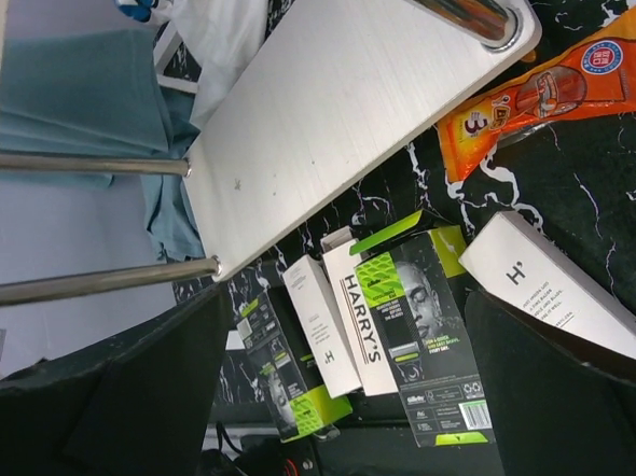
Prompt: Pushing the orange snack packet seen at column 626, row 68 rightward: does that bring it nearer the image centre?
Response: No

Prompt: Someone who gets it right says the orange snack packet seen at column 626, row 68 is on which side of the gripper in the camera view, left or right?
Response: Right

